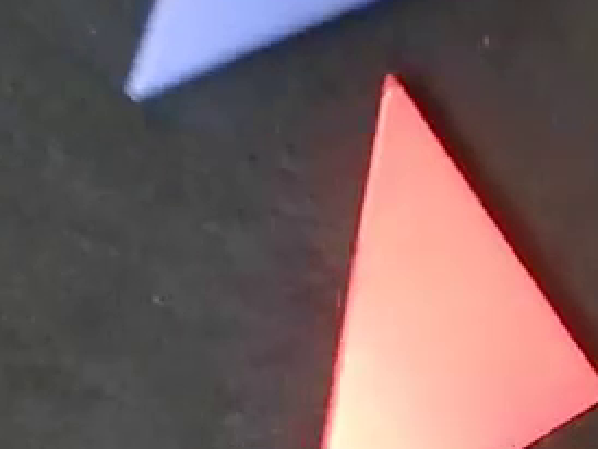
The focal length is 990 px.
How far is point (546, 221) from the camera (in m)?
0.166
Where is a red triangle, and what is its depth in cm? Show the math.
Position in the image: (459, 367)
Edge pixels: (344, 325), (592, 367)
Apparent size = √((592 − 344)² + (367 − 325)²) = 252 px
Actual size ≈ 4.4 cm
Distance = focal length × actual size / apparent size = 990 × 4.4 / 252 = 17.3 cm
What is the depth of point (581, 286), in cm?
17.0
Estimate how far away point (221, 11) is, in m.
0.151
